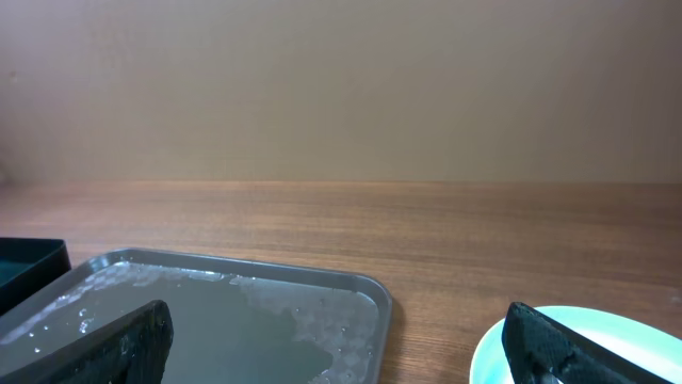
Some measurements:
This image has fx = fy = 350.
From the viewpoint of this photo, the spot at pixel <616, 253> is thirty-nine centimetres away.
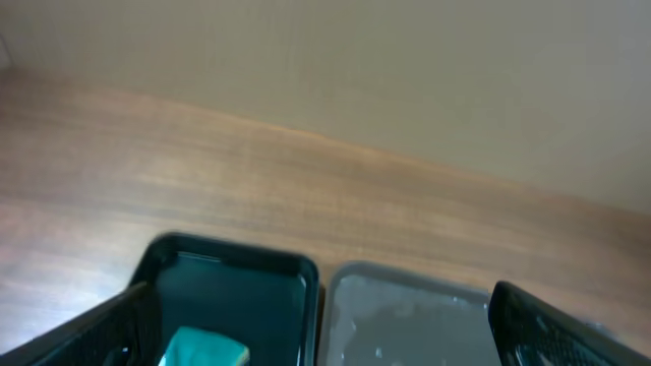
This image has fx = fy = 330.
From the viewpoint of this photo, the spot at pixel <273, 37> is forty-nine centimetres away.
